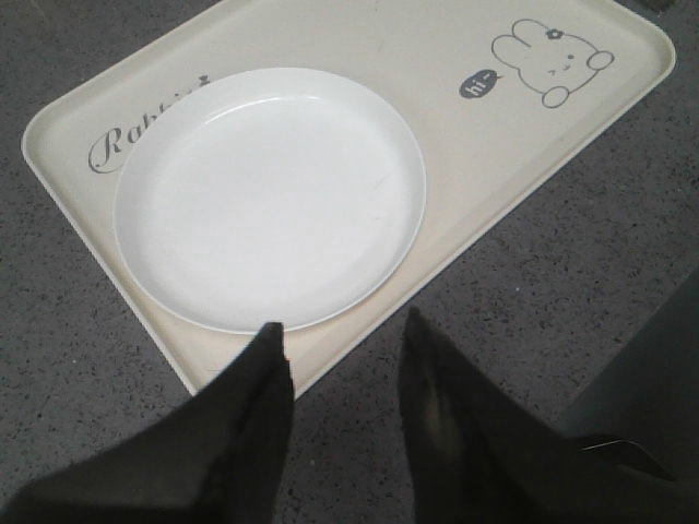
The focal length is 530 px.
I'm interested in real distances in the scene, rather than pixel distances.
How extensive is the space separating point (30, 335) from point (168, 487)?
0.294 m

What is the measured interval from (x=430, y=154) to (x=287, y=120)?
0.324 feet

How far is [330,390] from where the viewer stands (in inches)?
10.98

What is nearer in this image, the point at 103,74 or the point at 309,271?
the point at 309,271

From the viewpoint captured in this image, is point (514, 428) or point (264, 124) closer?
point (514, 428)

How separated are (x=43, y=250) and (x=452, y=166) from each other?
0.850ft

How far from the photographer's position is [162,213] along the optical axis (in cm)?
33.3

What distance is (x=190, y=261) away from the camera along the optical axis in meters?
0.316

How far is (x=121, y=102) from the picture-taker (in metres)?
0.383

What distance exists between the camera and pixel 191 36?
1.336 feet

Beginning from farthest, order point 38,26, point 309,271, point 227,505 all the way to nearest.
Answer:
1. point 38,26
2. point 309,271
3. point 227,505

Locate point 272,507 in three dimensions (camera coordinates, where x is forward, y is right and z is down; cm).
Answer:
(10.2, -1.5, 5.1)

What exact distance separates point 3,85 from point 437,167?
0.328 m

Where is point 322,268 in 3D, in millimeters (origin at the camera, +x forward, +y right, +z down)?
(309, -16, 17)

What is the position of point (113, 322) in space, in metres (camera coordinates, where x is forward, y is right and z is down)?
(0.307, -0.135, 0.048)

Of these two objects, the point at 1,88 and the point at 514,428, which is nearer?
the point at 514,428

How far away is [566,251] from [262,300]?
0.576 feet

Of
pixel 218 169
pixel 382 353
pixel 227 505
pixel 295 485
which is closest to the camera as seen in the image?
pixel 227 505

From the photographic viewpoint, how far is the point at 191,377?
28.1 centimetres

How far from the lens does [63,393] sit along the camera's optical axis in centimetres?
28.9

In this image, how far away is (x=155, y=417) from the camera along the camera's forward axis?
10.98 inches

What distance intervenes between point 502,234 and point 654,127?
128 millimetres

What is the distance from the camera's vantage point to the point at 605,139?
34.3cm
